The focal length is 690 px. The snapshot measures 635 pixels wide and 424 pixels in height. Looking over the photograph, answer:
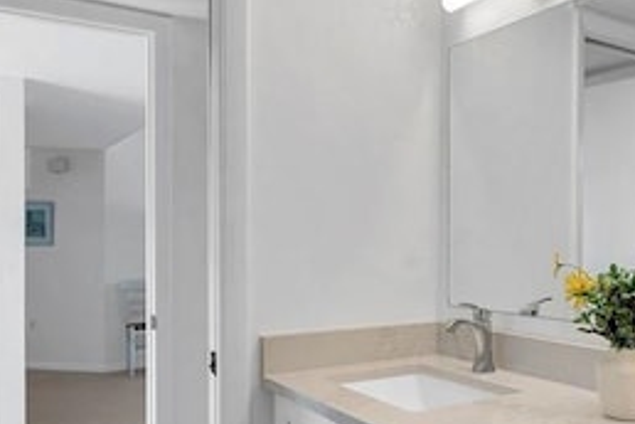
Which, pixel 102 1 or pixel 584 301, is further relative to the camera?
pixel 102 1

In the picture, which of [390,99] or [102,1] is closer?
[390,99]

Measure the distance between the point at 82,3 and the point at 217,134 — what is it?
1.21 metres

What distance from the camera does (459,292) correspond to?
6.81 ft

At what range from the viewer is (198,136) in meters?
2.92

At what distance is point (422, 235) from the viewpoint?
2.14 m

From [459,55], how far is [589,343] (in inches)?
38.5

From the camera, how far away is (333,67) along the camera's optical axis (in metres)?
2.01

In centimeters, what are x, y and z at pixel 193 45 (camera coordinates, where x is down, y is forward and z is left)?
(-66, 295, 46)

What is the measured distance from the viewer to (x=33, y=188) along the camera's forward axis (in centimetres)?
739

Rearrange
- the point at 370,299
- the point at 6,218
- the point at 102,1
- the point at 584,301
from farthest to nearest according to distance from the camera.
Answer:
the point at 6,218 > the point at 102,1 > the point at 370,299 > the point at 584,301

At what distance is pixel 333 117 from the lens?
2.01m

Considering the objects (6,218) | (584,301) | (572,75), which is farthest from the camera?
(6,218)

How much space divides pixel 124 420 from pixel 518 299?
3.90 m

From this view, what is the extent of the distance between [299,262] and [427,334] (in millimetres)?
486

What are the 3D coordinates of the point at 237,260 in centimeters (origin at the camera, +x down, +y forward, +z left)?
(13, 188, 19)

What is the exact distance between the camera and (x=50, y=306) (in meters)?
7.37

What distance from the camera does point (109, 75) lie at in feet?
13.4

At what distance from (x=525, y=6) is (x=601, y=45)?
12.1 inches

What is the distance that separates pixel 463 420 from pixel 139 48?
8.61ft

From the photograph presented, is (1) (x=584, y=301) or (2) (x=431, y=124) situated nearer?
(1) (x=584, y=301)

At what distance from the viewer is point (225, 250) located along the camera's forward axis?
1892 millimetres

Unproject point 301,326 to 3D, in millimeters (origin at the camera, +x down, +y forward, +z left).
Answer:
(320, 1952, 28)
